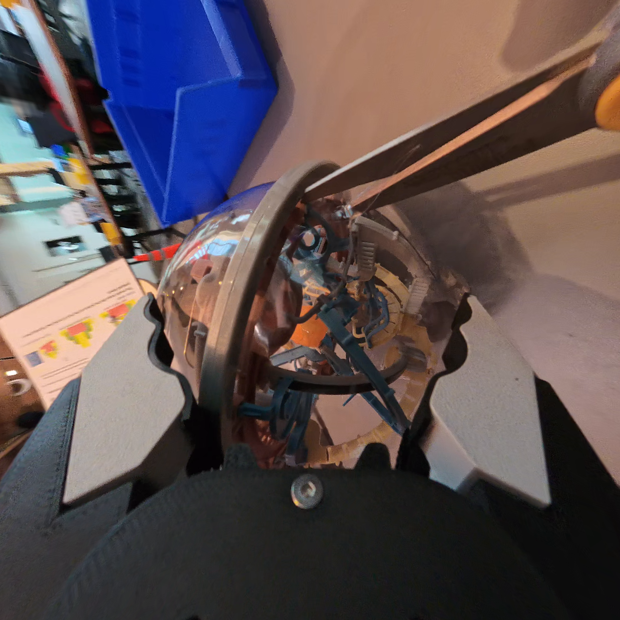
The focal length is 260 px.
Compute the norm of the vector from the spot at pixel (115,287) to the spot at pixel (104,18). Give it in cm. Digits only.
32.8
how far apart the spot at pixel (130,107) and the spot at pixel (460,321)
Give it in cm. Digits only.
58.1
camera to the spot at pixel (448,187) distance pls
Give it in cm. Digits only.
17.6
Give me the range from the camera to the spot at pixel (115,287). Give it in cm. Digits only.
39.0
Estimate depth: the spot at pixel (130,107). Give it in cm. Digits only.
42.5
Can you tell how much farther the camera is from the spot at pixel (104,18) than from the spot at pixel (460,321) in cm? Digits only.
19.5
How far back from the lens is the spot at pixel (372,172) in cm? Digits only.
8.4
how far away is the spot at pixel (71,5) from the camera in this shot
Give it in cm. Digits only.
327.3
